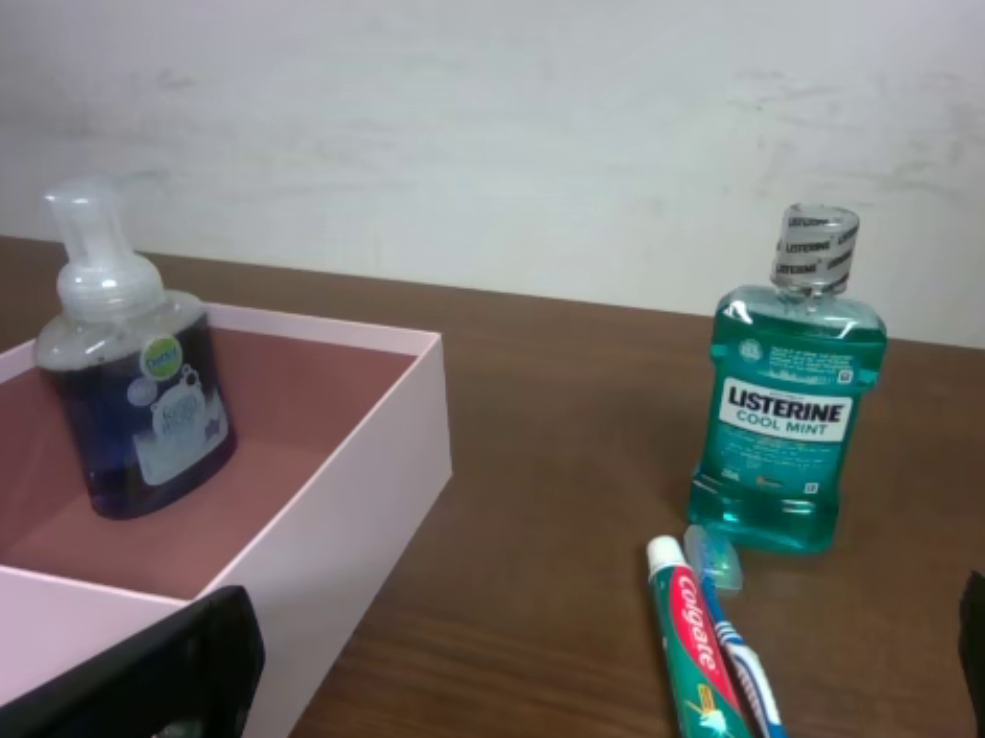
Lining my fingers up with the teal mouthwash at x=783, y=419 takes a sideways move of four inches to the right.
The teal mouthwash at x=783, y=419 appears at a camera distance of thirteen inches.
